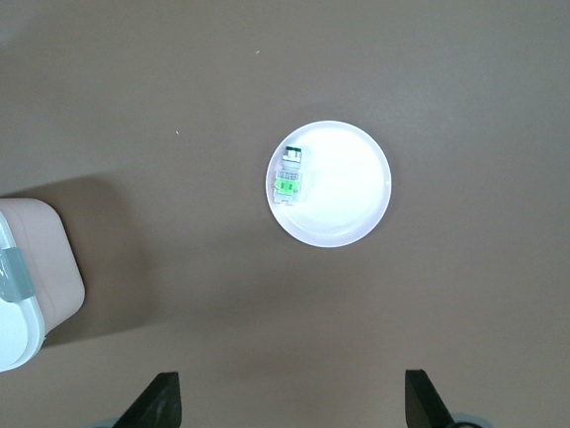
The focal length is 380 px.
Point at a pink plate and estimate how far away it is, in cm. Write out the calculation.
Position in the image: (346, 199)
Opposite edges: (328, 121), (328, 247)
Size in the image = 247 - 121 = 126 px
Physical size ≈ 18.7 cm
Depth = focal length * physical size / size in the image = 380 * 18.7 / 126 = 56.4 cm
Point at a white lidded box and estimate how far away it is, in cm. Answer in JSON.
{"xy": [25, 288], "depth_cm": 46.6}
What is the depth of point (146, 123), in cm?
57.3
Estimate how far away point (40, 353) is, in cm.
64.8
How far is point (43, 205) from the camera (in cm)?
57.3
